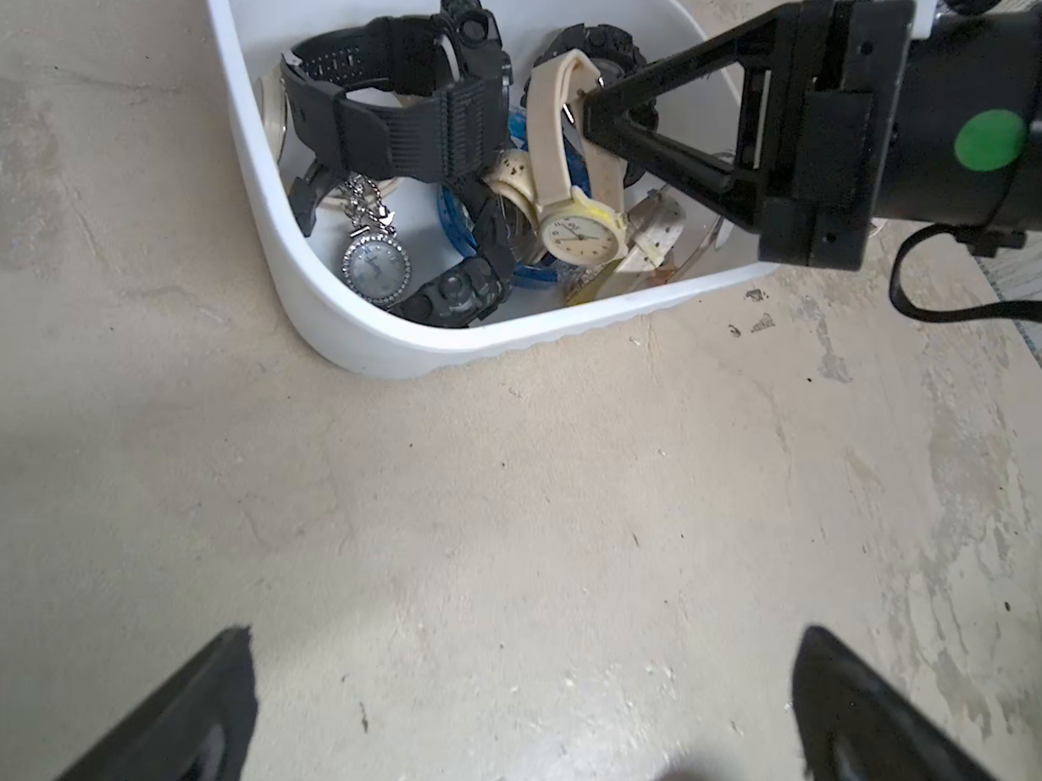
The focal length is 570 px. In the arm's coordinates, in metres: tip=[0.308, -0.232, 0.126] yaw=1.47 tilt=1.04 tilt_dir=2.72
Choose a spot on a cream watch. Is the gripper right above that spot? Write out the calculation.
Cream watch: at (579, 238)
Spot straight below the gripper: (366, 653)
Gap right in the picture ≈ 0.051 m
Gap up in the picture ≈ 0.132 m
Picture right, in the arm's axes = (cos(yaw), sin(yaw)) = (cos(1.47), sin(1.47)) = (0.101, 0.995)
Picture up, in the arm's axes = (-sin(yaw), cos(yaw)) = (-0.995, 0.101)
Move = gap right × picture right + gap up × picture up = 0.051 × (0.101, 0.995) + 0.132 × (-0.995, 0.101) = (-0.126, 0.064) m
Target = tip + move = (0.308, -0.232) + (-0.126, 0.064) = (0.182, -0.168) m
Distance to move = √((-0.126)² + 0.064²) = 0.141 m
Lined up (within 0.02 m)? 0.141 ≥ 0.02, so no
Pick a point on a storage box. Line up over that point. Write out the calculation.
Storage box: at (219, 11)
Spot straight below the gripper: (366, 653)
Gap right in the picture ≈ -0.080 m
Gap up in the picture ≈ 0.153 m
Picture right, in the arm's axes = (cos(yaw), sin(yaw)) = (cos(1.47), sin(1.47)) = (0.101, 0.995)
Picture up, in the arm's axes = (-sin(yaw), cos(yaw)) = (-0.995, 0.101)
Move = gap right × picture right + gap up × picture up = -0.080 × (0.101, 0.995) + 0.153 × (-0.995, 0.101) = (-0.160, -0.064) m
Target = tip + move = (0.308, -0.232) + (-0.160, -0.064) = (0.148, -0.296) m
Distance to move = √((-0.160)² + (-0.064)²) = 0.172 m
Lined up before moving (within 0.02 m)? 0.172 ≥ 0.02, so no
